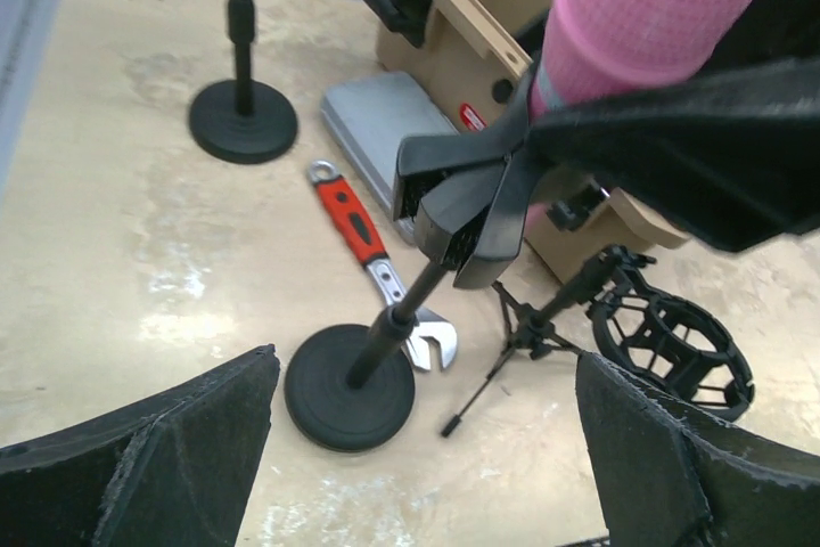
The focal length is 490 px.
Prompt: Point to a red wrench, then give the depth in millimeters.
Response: (357,228), 490mm

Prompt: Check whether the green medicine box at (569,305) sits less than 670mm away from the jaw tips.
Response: no green medicine box in view

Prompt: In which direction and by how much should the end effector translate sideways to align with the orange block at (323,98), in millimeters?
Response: can't see any orange block

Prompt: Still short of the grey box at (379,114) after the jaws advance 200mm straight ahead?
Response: yes

